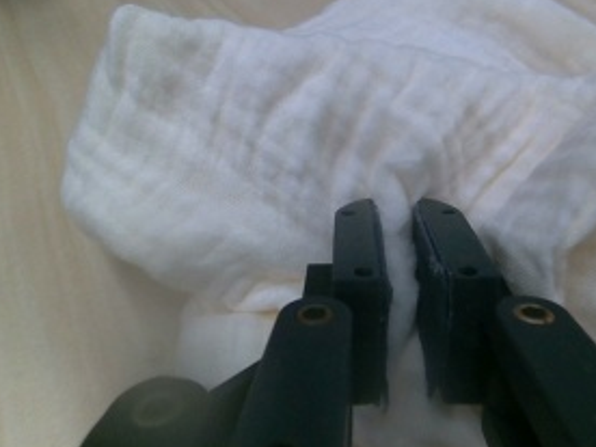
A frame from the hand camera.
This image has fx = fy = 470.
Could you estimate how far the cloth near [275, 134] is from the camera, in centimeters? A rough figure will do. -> Maybe 13 cm.
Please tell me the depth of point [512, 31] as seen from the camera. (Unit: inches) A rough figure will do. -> I'd say 5 in.
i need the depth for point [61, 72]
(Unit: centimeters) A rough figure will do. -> Close to 20 cm.
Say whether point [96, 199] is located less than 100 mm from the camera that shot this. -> No.
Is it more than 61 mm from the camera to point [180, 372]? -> Yes.
